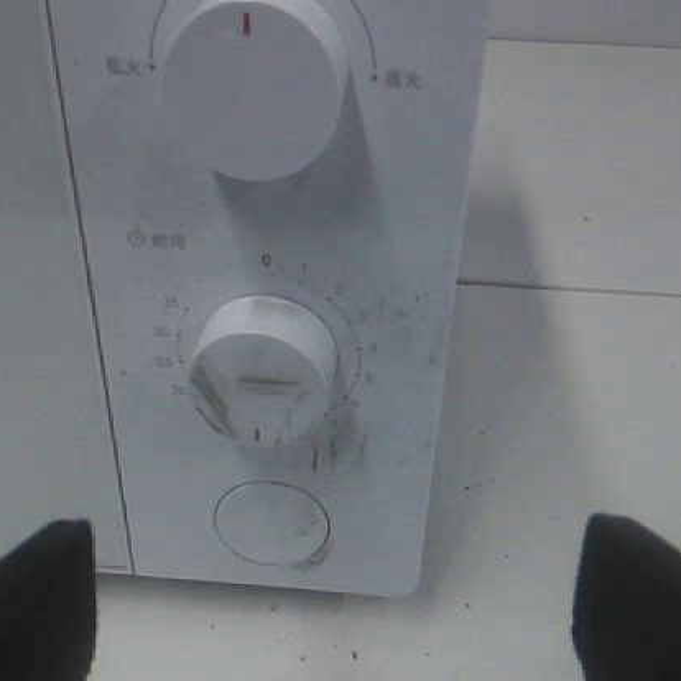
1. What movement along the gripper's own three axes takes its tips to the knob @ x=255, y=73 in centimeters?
1.5 centimeters to the left, then 6.7 centimeters up, then 7.1 centimeters forward
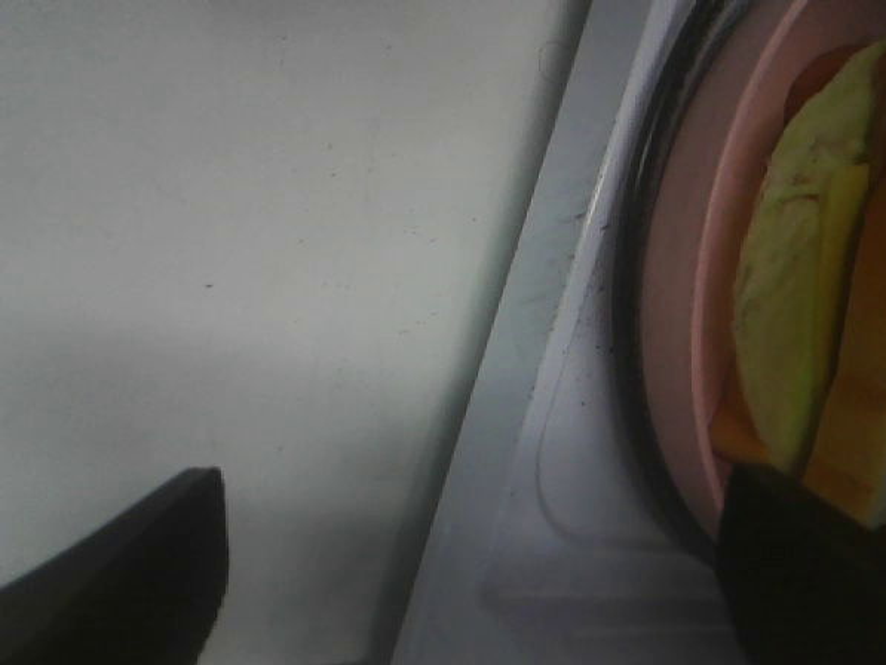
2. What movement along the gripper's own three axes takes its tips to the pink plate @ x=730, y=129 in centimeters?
6.2 centimeters to the right, then 5.3 centimeters up, then 7.9 centimeters forward
